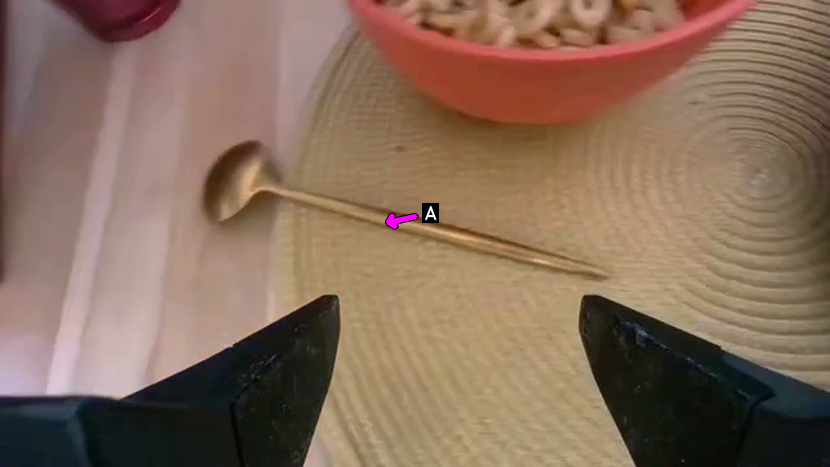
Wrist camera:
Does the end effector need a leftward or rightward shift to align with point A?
left
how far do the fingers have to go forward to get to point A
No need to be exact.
8 cm
